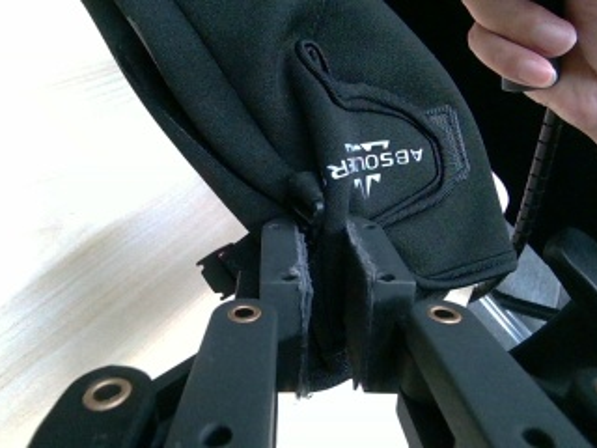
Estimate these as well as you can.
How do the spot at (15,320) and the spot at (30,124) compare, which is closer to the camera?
The spot at (15,320)
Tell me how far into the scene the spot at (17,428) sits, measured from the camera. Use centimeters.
About 16.3 cm
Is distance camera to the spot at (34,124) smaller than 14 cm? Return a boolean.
False
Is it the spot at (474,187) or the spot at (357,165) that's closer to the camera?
The spot at (357,165)
